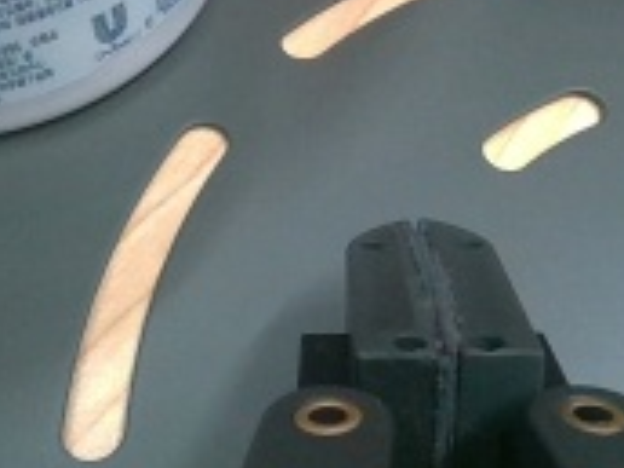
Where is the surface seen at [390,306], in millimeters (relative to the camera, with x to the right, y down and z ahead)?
(8, 7, 77)

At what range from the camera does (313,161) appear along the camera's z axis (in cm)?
12.8

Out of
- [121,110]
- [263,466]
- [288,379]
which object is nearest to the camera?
[263,466]

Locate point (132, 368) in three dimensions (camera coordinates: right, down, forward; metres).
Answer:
(-0.024, 0.018, 0.107)

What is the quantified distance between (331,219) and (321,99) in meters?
0.02

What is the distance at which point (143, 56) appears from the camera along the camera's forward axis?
0.423ft

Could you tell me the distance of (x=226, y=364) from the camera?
0.355 feet

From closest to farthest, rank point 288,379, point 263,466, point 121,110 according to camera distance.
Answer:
point 263,466 → point 288,379 → point 121,110

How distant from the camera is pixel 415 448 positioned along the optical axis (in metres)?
0.07

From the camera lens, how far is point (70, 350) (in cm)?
10.8

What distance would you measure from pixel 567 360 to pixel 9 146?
9.1cm

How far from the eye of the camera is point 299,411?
6.4 cm

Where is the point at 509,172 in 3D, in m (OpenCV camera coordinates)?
(0.032, -0.010, 0.129)

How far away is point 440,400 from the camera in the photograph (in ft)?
0.23

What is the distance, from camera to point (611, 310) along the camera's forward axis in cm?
11.6

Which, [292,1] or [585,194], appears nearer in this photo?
[585,194]

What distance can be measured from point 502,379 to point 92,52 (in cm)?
8.2

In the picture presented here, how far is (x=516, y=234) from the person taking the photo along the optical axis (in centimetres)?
12.2

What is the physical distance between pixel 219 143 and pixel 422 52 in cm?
4.1

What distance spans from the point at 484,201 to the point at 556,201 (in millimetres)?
12

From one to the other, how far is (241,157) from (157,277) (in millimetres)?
25

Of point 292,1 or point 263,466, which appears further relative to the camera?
point 292,1

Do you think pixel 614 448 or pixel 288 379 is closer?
pixel 614 448
